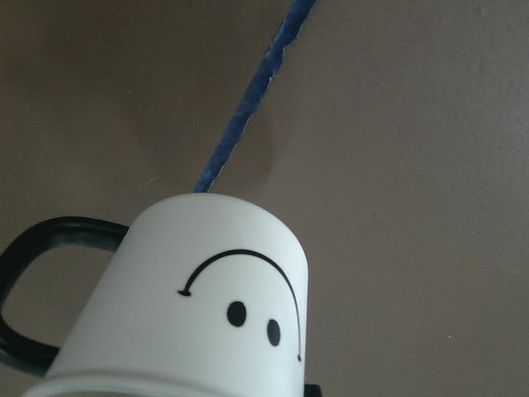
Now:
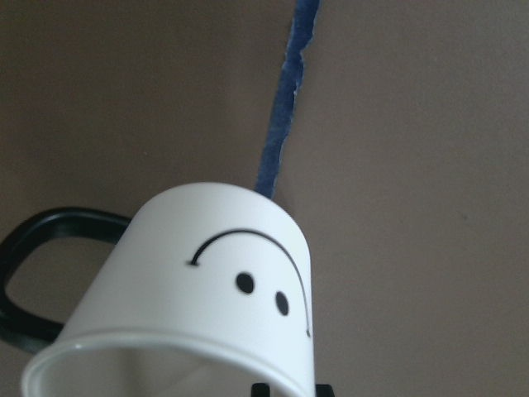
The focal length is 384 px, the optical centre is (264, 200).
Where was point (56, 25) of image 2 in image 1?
out of view
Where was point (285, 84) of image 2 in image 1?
[264, 70]
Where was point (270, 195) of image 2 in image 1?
[228, 158]
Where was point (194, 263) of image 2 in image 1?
moved
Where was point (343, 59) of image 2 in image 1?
[314, 64]
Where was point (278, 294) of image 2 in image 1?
moved
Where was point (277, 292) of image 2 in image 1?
moved
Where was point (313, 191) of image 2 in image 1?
[264, 164]
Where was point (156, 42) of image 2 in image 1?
out of view
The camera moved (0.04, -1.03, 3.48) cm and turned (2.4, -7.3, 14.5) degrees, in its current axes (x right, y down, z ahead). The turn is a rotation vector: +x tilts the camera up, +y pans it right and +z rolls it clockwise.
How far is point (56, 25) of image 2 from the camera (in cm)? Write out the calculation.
In image 1: out of view, so can't triangulate
Depth ≈ 14.9 cm
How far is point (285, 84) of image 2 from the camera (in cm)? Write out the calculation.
In image 1: (264, 70)
Lens distortion: small
With the camera's turn undone = (264, 70) rotated by (-2.4, 7.3, -14.5) degrees = (282, 85)
Disparity in x = 282 - 285 = -3 px, too small to triangulate
Depth ≈ 16.4 cm
